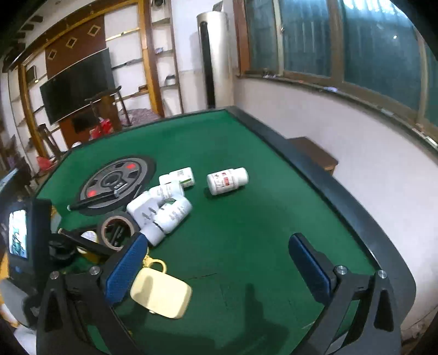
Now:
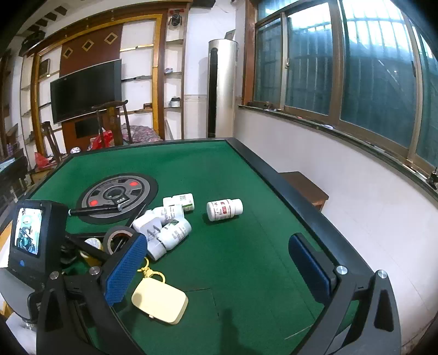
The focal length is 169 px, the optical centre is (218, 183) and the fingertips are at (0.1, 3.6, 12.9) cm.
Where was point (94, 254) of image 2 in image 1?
[91, 248]
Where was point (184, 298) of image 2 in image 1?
[185, 290]
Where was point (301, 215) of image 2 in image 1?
[313, 181]
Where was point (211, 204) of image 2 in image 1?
[211, 177]
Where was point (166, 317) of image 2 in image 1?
[167, 312]
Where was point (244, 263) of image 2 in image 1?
[253, 240]
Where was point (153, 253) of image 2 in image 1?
[150, 239]
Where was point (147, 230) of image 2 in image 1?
[142, 213]
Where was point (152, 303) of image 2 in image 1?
[152, 298]
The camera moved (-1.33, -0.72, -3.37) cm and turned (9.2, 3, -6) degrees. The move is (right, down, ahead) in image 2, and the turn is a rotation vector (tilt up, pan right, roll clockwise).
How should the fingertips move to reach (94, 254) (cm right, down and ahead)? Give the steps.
Same point in image 1: (91, 248)
Lens distortion: too large to triangulate
Estimated depth ≈ 16.3 cm
Right of the camera ≈ -16.4 cm
Down from the camera ≈ 9.3 cm
Offset = (right, down, depth) - fingertips = (-16.4, 9.3, 16.3) - (0.1, 3.6, 12.9) = (-16.5, 5.7, 3.4) cm
Between the fingers? no
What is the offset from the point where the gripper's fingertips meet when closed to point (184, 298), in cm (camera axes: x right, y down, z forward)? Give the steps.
Same point in image 1: (185, 290)
Lens distortion: too large to triangulate
Estimated depth ≈ 15.6 cm
Right of the camera ≈ -3.9 cm
Down from the camera ≈ 13.0 cm
Offset = (right, down, depth) - fingertips = (-3.9, 13.0, 15.6) - (0.1, 3.6, 12.9) = (-4.0, 9.4, 2.7) cm
Between the fingers? no
